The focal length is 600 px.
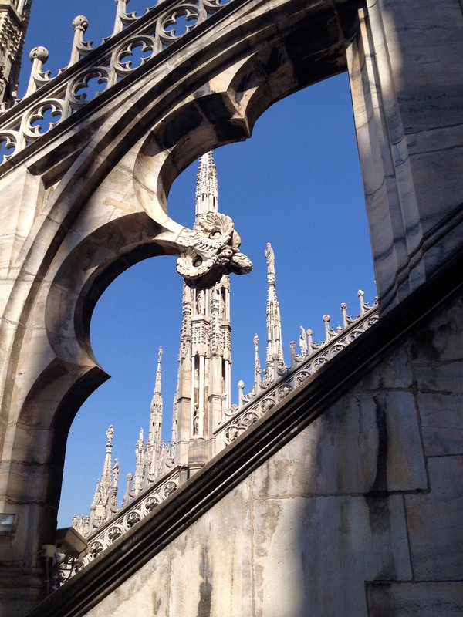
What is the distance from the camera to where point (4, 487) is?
3.87 m

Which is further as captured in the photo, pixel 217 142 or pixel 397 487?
pixel 217 142

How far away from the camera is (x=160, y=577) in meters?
2.50

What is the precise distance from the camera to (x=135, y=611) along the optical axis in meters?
2.46

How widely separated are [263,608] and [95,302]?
312 centimetres

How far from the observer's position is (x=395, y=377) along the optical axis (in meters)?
2.68

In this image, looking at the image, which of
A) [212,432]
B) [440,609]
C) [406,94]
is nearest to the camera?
[440,609]

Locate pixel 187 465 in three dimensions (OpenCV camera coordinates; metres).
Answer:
(-1.08, 3.83, 14.52)

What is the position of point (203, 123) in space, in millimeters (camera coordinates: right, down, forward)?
(-246, -1611, 5191)

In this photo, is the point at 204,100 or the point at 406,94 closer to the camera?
the point at 406,94

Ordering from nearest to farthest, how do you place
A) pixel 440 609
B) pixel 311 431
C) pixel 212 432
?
pixel 440 609 < pixel 311 431 < pixel 212 432

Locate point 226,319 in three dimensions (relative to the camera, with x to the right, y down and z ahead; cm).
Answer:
(-17, 37, 1989)

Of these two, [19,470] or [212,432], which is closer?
[19,470]

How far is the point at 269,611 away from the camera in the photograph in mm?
2350

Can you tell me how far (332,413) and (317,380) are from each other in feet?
0.52

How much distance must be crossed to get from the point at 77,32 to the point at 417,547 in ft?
18.0

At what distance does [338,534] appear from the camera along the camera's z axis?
240 centimetres

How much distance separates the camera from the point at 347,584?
7.57 ft

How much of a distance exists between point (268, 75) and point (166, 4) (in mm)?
1288

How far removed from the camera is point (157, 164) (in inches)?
201

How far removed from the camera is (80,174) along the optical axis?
4836mm

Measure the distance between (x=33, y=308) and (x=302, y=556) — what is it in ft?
9.52

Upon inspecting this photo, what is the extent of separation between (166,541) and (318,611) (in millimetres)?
683
